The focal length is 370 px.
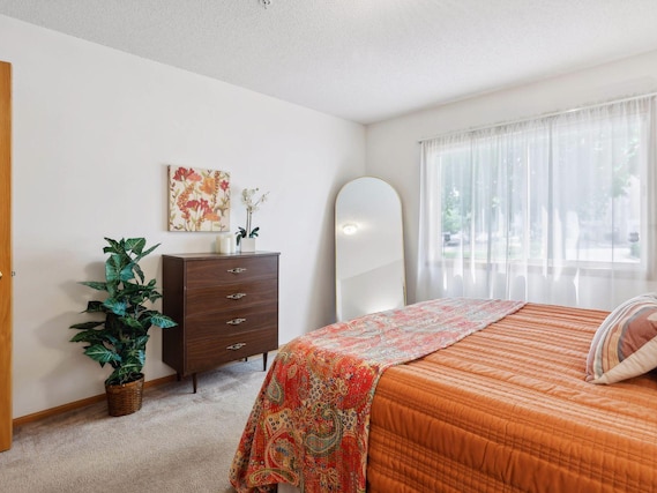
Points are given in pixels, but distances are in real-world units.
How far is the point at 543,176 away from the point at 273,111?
260 centimetres

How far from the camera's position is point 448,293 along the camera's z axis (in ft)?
12.5

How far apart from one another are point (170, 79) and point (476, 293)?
11.0 feet

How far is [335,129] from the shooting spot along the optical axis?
4.31 meters

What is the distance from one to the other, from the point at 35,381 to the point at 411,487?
99.8 inches

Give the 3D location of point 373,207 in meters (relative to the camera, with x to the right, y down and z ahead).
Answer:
(0.52, -0.45, 4.21)

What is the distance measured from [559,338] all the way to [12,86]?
316cm

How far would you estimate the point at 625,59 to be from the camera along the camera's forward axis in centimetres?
280

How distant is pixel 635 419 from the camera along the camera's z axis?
0.97 metres

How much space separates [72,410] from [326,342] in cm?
212

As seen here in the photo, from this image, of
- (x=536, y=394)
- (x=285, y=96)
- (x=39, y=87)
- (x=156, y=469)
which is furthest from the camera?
(x=285, y=96)

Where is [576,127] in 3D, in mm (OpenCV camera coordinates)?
(2057, -984, 3002)

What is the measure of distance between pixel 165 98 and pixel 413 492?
123 inches

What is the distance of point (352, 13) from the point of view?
2236mm

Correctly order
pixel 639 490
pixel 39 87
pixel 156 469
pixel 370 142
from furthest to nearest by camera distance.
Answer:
pixel 370 142 > pixel 39 87 > pixel 156 469 > pixel 639 490

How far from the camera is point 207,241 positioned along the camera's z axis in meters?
3.26

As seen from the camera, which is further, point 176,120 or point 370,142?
point 370,142

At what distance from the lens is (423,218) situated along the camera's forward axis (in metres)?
4.04

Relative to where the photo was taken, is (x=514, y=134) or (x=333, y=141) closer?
(x=514, y=134)

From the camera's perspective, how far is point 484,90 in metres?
3.46

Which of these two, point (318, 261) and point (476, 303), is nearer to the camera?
point (476, 303)

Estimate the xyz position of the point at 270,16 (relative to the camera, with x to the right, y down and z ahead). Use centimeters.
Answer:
(-36, -143, 229)

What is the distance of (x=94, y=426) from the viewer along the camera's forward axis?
233cm
